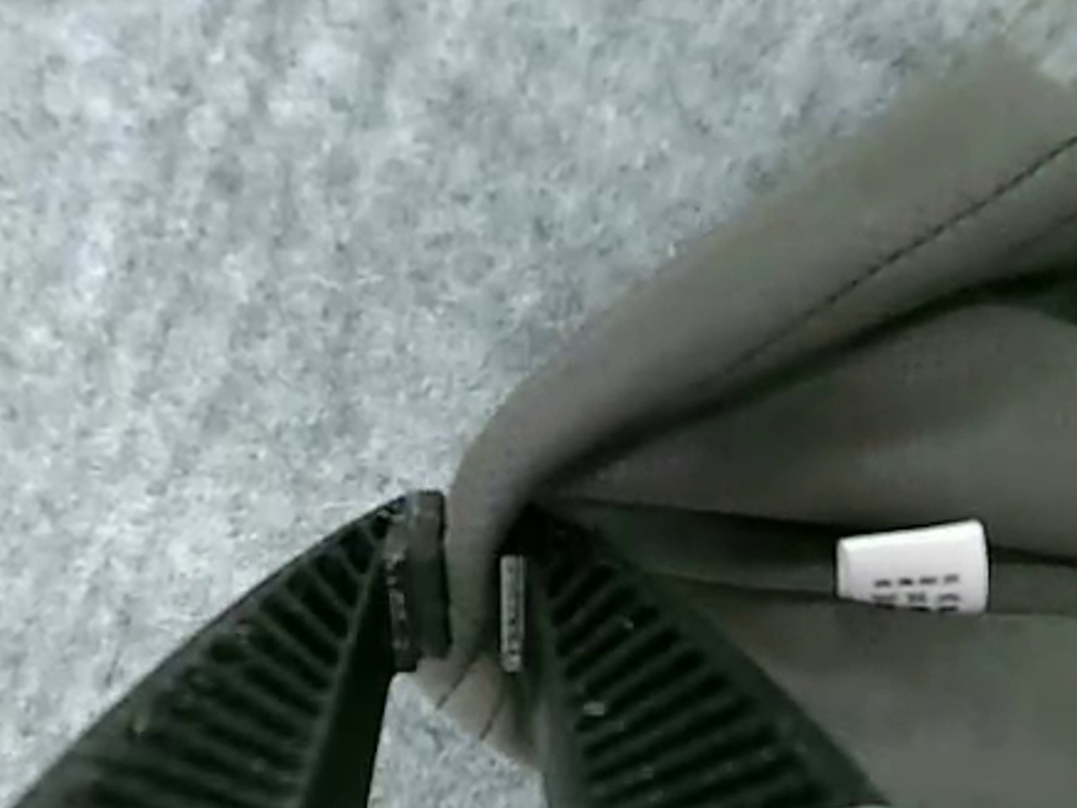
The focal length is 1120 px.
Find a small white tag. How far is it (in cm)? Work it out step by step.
Position in the image: (910, 565)
Endpoints: (836, 566), (989, 566)
Size in the image = 989 - 836 = 153 px
Real size ≈ 1.8 cm
Depth = focal length × real size / size in the image = 1120 × 1.8 / 153 = 13.2 cm
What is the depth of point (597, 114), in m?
0.127
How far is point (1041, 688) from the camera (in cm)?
13.8
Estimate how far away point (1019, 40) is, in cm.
12.5
